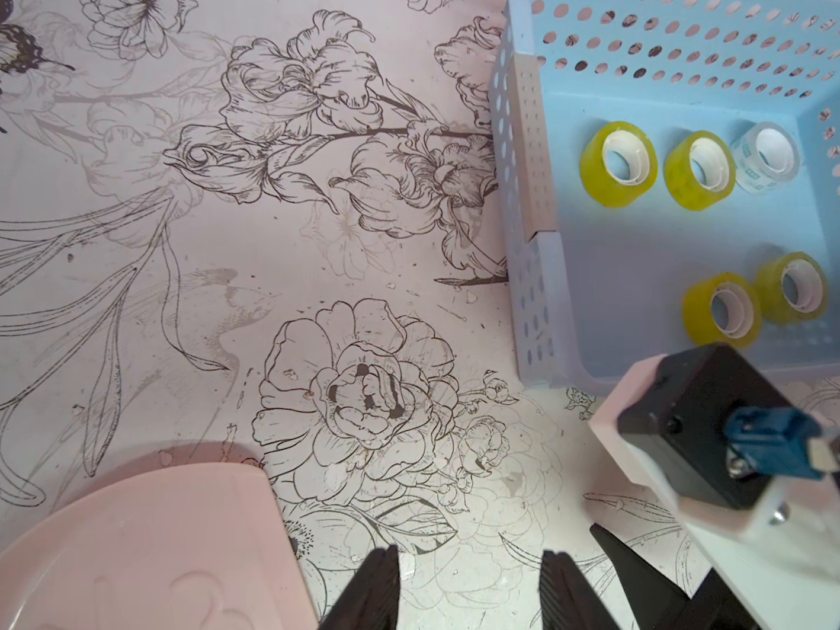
* **the yellow tape roll near 623,140 forward distance from tips along the gripper's axis (centimeters):** 23
* **the yellow tape roll near 623,140 sideways distance from gripper (centimeters):** 10 right
* **the colourless tape roll near 765,152 lateral side vs the fingertips:** right
